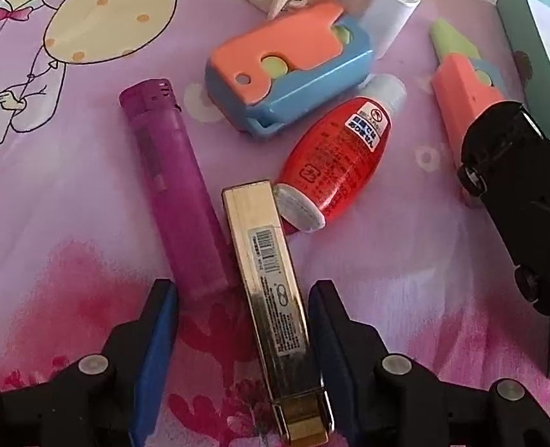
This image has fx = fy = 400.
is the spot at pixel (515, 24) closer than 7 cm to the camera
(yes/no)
No
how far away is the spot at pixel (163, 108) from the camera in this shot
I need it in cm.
13.2 cm
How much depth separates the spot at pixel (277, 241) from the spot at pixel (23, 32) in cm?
2.7 cm
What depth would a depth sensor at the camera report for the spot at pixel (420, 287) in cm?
13.8 cm
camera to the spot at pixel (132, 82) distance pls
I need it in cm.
14.2 cm
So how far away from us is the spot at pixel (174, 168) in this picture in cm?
12.5 cm
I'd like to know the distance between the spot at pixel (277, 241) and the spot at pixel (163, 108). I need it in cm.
6.3 cm
